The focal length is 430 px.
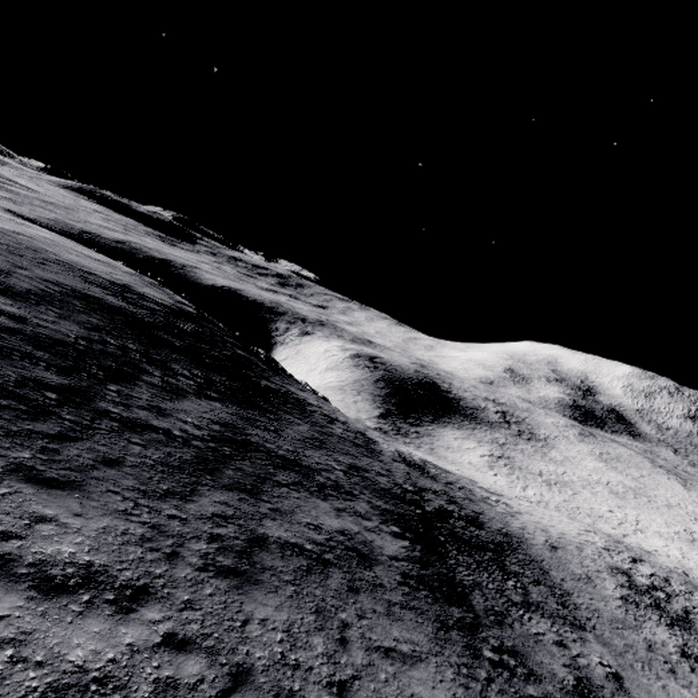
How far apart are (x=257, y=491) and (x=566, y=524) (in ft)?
111

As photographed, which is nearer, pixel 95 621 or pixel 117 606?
pixel 95 621

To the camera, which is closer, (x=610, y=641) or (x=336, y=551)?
(x=336, y=551)

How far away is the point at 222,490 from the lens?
41.2 ft

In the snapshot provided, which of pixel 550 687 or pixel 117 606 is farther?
pixel 550 687

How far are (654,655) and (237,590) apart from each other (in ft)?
73.4

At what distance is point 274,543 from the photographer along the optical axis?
457 inches

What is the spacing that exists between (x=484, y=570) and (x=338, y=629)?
1226 cm

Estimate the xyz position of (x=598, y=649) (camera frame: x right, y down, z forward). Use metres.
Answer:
(10.55, 12.69, 18.16)

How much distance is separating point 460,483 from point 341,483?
18.4 metres

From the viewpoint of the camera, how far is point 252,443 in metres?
17.1

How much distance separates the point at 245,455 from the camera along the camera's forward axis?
15737 millimetres

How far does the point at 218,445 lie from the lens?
15076mm

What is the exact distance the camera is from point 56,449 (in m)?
9.85

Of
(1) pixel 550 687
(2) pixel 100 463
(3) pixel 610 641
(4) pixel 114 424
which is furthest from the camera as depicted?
(3) pixel 610 641

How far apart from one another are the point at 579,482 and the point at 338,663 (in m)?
75.5

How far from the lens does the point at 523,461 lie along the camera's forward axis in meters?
75.8

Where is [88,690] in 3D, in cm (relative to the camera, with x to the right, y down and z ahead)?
(-332, 438, 565)

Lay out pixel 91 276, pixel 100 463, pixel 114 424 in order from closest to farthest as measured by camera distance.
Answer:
pixel 100 463 < pixel 114 424 < pixel 91 276

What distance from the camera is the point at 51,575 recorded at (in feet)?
22.6

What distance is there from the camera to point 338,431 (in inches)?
1047

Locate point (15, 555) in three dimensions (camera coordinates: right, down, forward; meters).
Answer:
(-5.19, 3.22, 6.85)

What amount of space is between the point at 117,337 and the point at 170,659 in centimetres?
1479
